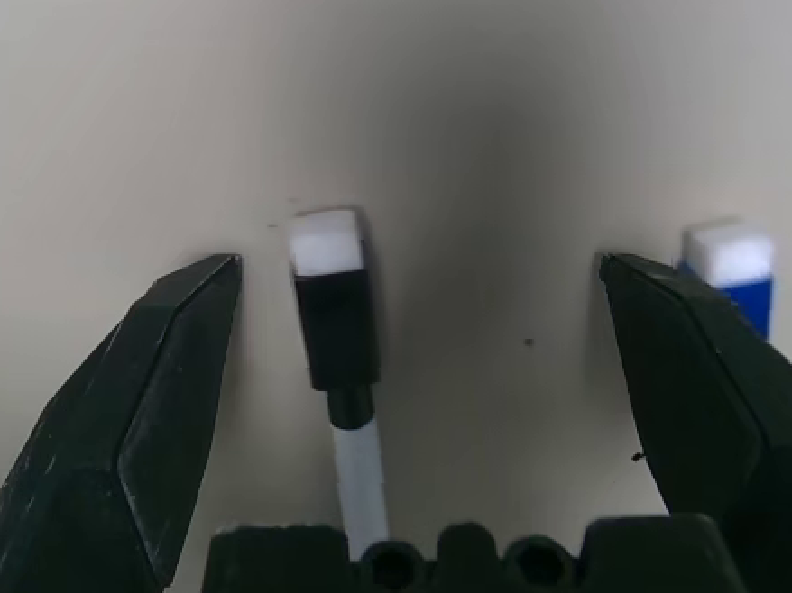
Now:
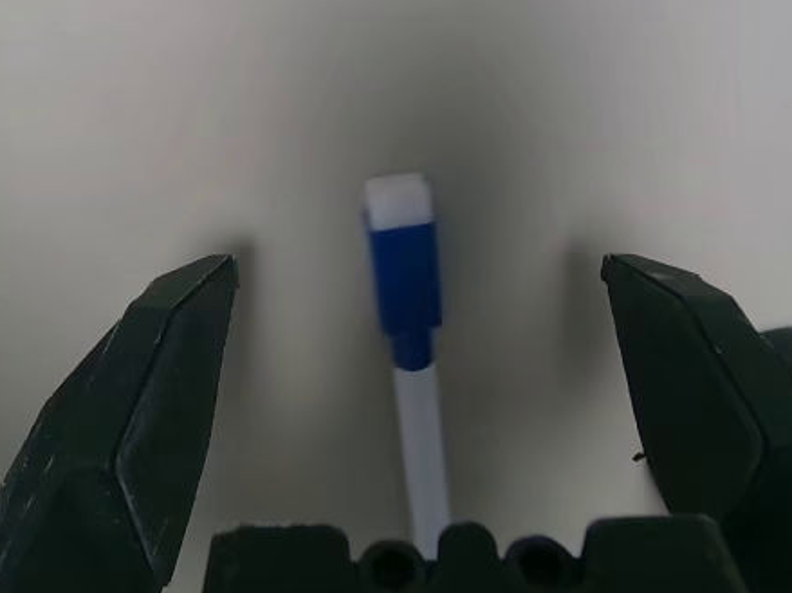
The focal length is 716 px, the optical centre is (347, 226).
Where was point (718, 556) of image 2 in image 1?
on the gripper
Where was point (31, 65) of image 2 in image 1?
[322, 129]
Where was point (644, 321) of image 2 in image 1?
on the gripper
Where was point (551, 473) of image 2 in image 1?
out of view
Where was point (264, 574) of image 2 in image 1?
on the gripper
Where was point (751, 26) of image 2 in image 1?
out of view
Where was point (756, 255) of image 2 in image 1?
out of view
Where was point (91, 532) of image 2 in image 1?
on the gripper
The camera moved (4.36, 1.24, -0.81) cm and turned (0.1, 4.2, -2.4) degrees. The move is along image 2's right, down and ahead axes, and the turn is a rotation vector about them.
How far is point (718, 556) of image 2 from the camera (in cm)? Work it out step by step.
Same point in image 1: it moves with the camera, so can't triangulate
Depth by eye ≈ 6.0 cm
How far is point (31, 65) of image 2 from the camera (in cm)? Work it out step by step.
Same point in image 1: (322, 129)
Lens distortion: small
With the camera's turn undone = (322, 129) rotated by (-0.1, -4.2, 2.4) degrees = (273, 128)
Shift in x = 273 - 31 = 242 px
Pixels from centre = 273 - 347 = -74 px
Depth = (focal length · move right - pixels from centre · move ahead) / shift = (716 · 4.36 - (-74) · (-0.81)) / 242 = (3121.76 - 59.94) / 242 = 3061.82 / 242 = 12.7 cm
